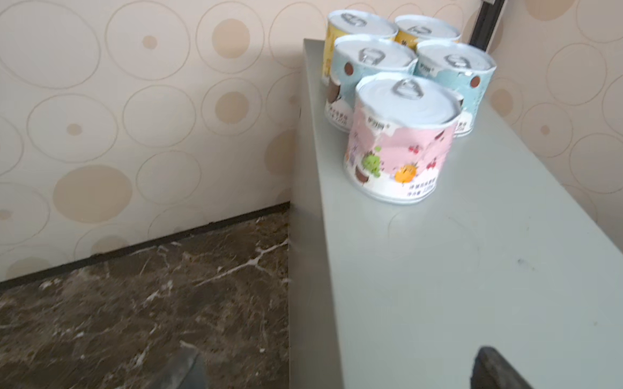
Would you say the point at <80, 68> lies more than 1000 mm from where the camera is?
No.

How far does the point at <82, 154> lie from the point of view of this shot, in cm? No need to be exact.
I'd estimate 55 cm.

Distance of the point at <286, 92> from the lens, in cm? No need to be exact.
That's 64 cm.

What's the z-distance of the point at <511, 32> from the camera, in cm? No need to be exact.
It's about 71 cm away.

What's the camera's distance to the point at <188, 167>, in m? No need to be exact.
0.65 m, roughly.

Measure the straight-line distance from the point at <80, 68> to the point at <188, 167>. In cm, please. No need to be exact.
It comes to 22 cm.

